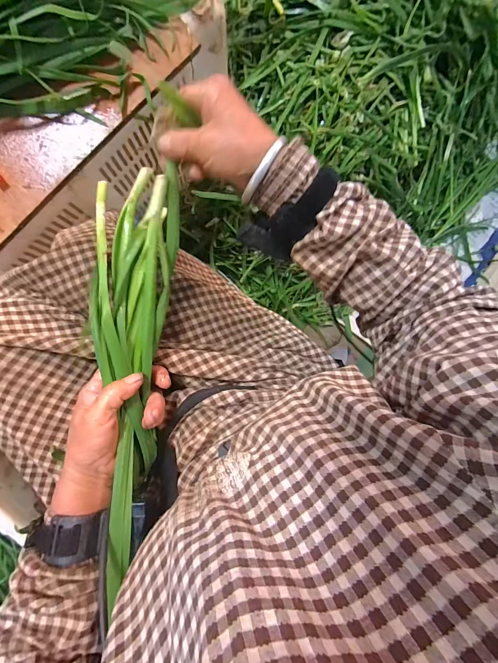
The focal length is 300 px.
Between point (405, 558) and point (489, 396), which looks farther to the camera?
point (489, 396)

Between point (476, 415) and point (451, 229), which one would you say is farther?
point (451, 229)

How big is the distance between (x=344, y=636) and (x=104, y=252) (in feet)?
1.04

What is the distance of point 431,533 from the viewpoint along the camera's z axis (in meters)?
0.14

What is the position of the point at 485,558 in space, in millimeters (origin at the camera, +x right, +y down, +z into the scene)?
(102, 98, 128)

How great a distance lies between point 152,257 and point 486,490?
0.941 feet

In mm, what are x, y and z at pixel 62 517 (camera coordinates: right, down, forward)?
(-162, 161, 257)

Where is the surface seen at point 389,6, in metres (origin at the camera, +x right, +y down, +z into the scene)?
(0.228, -0.526, 0.480)

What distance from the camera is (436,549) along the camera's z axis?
133 mm

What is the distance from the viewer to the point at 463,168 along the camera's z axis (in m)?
0.77

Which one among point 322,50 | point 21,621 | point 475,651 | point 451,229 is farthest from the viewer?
point 451,229

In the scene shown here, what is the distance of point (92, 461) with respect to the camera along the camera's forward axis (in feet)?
0.85

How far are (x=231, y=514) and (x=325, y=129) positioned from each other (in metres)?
0.56

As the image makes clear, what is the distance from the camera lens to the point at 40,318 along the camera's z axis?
0.33 meters

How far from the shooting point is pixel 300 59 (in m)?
0.48

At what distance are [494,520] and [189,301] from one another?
12.05 inches

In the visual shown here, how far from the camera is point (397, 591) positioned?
0.13m

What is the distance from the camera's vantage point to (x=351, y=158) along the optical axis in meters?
0.52

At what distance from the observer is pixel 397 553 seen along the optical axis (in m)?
0.14

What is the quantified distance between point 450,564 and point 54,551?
0.29 meters

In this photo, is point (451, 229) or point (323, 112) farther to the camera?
point (451, 229)

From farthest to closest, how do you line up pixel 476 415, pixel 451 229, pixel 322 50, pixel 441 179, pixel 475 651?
pixel 451 229 → pixel 441 179 → pixel 322 50 → pixel 476 415 → pixel 475 651

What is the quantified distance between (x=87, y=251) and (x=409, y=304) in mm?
326
